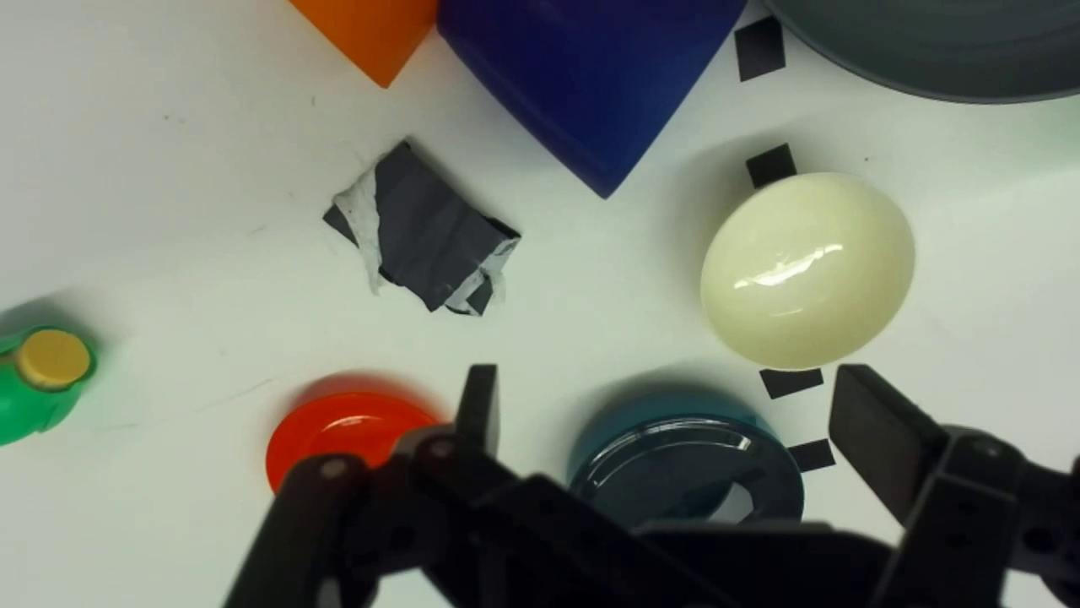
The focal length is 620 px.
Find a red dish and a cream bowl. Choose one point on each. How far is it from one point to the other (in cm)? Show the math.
Red dish: pixel (350, 435), depth ≈ 29.8 cm
Cream bowl: pixel (809, 270), depth ≈ 25.8 cm
Difference in the image plane ≈ 21.8 cm
Depth difference = 29.8 − 25.8 = 4.0 cm
Distance = √(difference in the image plane² + depth difference²) = √(21.8² + 4.0²) = 22.2 cm
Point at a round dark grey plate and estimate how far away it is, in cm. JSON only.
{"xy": [953, 59], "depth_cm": 22.3}
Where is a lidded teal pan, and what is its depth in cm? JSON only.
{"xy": [692, 473], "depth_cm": 28.7}
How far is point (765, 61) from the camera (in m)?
0.24
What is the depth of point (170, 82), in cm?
24.4
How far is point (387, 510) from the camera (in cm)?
11.1
